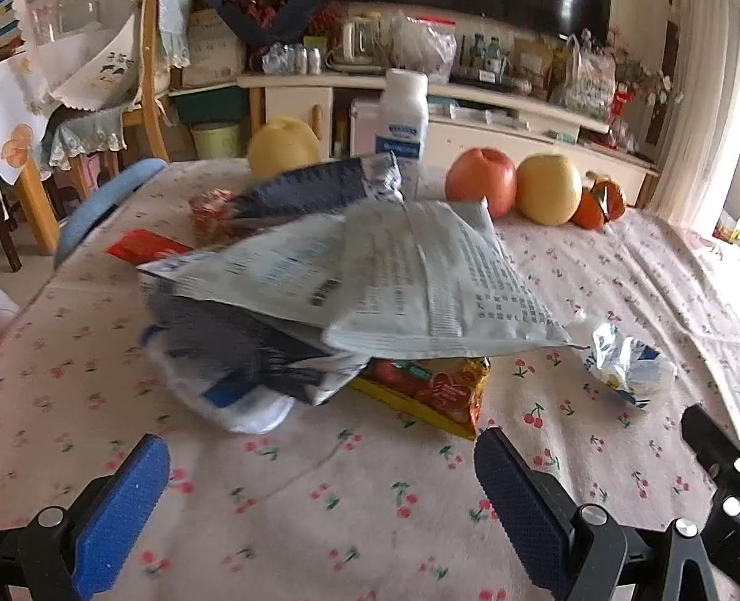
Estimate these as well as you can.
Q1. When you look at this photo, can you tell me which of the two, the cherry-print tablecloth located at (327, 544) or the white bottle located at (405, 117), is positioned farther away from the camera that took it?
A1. the white bottle

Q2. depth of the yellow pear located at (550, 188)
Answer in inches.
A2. about 14.1 in

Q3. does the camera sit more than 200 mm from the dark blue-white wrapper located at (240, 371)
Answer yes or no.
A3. no

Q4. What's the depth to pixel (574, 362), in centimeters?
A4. about 23.7 cm

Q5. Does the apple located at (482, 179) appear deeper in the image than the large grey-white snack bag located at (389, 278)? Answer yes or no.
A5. yes

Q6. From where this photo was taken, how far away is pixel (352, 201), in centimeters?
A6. about 25.0 cm

